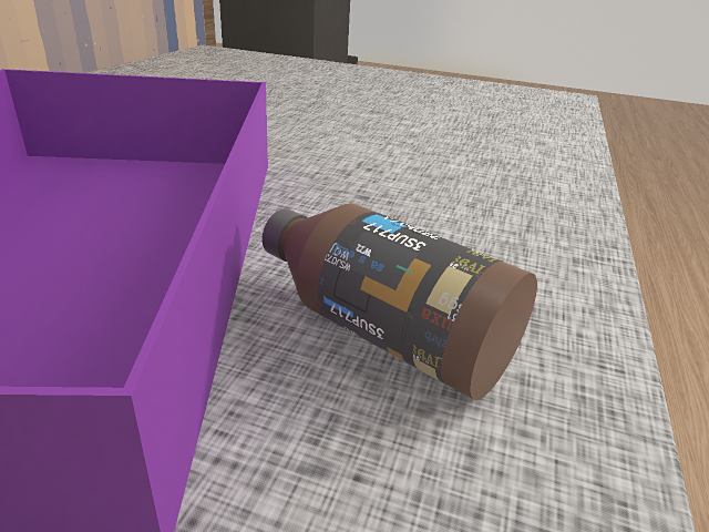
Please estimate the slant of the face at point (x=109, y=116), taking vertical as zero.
0 degrees.
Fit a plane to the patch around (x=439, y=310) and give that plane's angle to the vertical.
34 degrees.
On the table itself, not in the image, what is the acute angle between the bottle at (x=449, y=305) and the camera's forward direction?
53 degrees.
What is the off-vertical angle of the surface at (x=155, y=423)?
0 degrees.
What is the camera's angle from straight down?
59 degrees.
